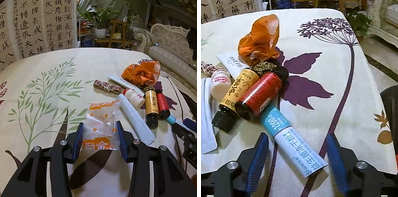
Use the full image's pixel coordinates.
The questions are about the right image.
true width of the teal-and-white tube located at <295, 144>: 2 cm
